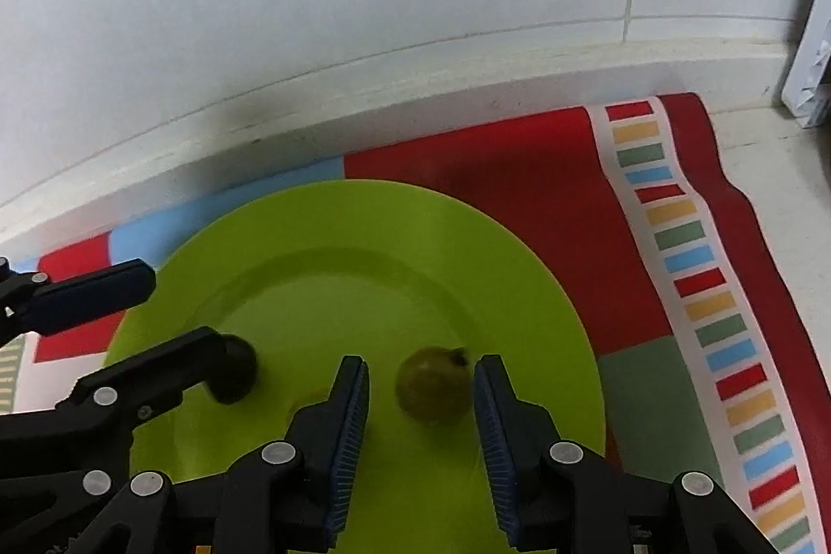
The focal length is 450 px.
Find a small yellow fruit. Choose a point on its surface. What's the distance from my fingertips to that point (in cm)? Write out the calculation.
Where the fingertips would meet: at (424, 371), depth ≈ 12.9 cm
Small yellow fruit: at (432, 386), depth ≈ 14.2 cm
Ahead = object depth - fingertip depth = 14.2 - 12.9 = 1.3 cm
Right of the fingertips ≈ 0.3 cm
Down from the fingertips ≈ 0.8 cm
Straight-line distance = √(ahead² + right² + down²) = √(1.3² + 0.3² + 0.8²) = 1.6 cm
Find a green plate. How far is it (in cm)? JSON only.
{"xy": [323, 271], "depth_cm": 19.6}
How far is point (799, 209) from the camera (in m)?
0.179
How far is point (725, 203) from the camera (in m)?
0.184
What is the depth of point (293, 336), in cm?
18.3
